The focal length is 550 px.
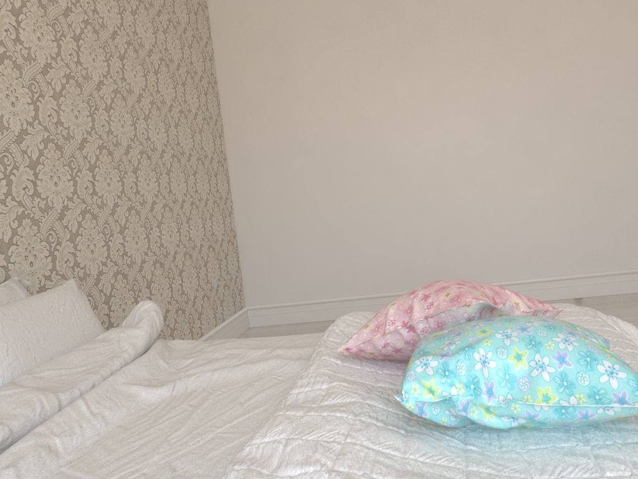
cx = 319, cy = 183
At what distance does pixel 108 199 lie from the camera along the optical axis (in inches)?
98.5

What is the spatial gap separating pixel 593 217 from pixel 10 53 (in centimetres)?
347

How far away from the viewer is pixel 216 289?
142 inches

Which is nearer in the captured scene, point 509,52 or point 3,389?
point 3,389

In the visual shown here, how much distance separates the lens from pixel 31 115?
2068 millimetres

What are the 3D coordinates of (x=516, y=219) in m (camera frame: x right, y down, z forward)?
(1.35, 0.24, 3.77)

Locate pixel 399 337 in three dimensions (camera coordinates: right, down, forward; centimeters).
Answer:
(16, 31, 112)

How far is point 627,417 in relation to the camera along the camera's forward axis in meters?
0.80

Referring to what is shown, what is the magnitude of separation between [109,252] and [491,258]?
2.52m

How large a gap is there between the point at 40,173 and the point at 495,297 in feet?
5.65

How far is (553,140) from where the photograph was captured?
147 inches

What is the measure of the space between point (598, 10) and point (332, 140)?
6.52 ft

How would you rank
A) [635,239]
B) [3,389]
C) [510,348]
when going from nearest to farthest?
[510,348] → [3,389] → [635,239]

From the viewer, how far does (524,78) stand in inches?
148

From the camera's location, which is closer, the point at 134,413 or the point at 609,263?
the point at 134,413

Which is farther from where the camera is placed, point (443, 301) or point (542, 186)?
point (542, 186)

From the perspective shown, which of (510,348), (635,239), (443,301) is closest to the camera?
(510,348)

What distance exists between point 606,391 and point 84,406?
958 mm

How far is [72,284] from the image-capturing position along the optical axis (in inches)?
69.8

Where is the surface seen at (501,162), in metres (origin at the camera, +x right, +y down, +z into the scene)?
(1.26, -0.15, 3.79)

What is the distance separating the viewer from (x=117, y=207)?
256 cm

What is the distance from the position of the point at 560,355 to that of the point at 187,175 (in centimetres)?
286

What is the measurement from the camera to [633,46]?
3.64m
